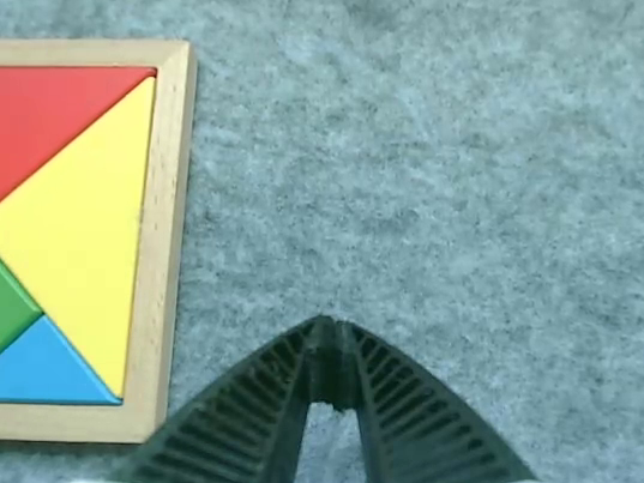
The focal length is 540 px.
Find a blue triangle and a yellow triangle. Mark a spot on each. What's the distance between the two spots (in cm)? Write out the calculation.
Blue triangle: pixel (38, 370), depth ≈ 14.7 cm
Yellow triangle: pixel (62, 230), depth ≈ 15.5 cm
Gap across the image ≈ 3.8 cm
Depth gap = 15.5 − 14.7 = 0.8 cm
Total distance = √(gap across the image² + depth gap²) = √(3.8² + 0.8²) = 3.9 cm
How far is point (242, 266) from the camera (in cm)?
16.1
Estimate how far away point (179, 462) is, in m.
0.08
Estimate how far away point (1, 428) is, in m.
0.14
